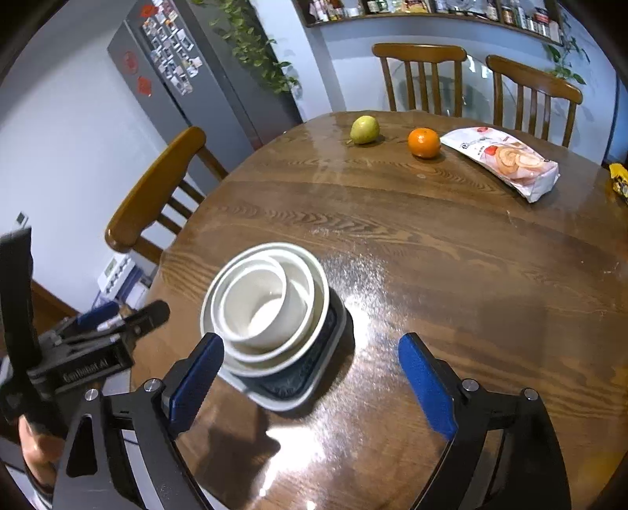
(1) From the camera's point of view, is the spot at (486, 242) or the spot at (364, 418) farther away?
Solution: The farther one is the spot at (486, 242).
(2) Report the depth value at the spot at (513, 231). I need it in millimeters.
Solution: 251 millimetres.
(3) I'd like the distance from the camera to the spot at (195, 288). I need it in millimeters.
Solution: Close to 372 millimetres.
